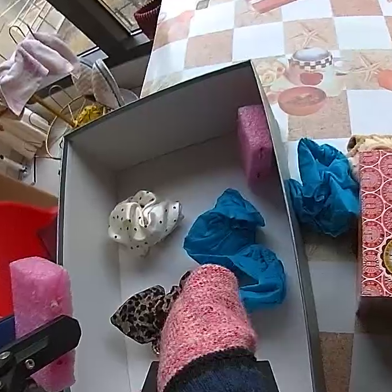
Q: Is it the point at x=77, y=335 or the blue cloth at x=321, y=186 that's closer to the camera?
A: the point at x=77, y=335
Q: Is it the point at x=247, y=345 or the point at x=141, y=350 that's closer to the camera?
A: the point at x=247, y=345
Q: Is it the point at x=0, y=365 or the point at x=13, y=99 that's closer to the camera?
A: the point at x=0, y=365
Q: Is it the point at x=202, y=50 or the point at x=194, y=254 that's closer to the camera?
A: the point at x=194, y=254
Q: Work out how far the blue cloth at x=321, y=186 is from the point at x=77, y=335.
A: 21.9cm
Q: Calculate the distance from the point at x=194, y=254 to the point at x=247, y=345.
A: 22.0cm
